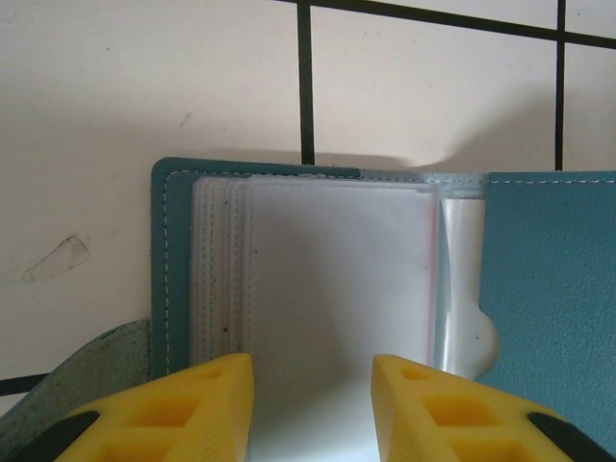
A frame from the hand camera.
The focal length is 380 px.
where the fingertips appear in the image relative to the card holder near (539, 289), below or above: below
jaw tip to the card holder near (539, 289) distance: 6.6 cm
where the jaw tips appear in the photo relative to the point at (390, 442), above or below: above
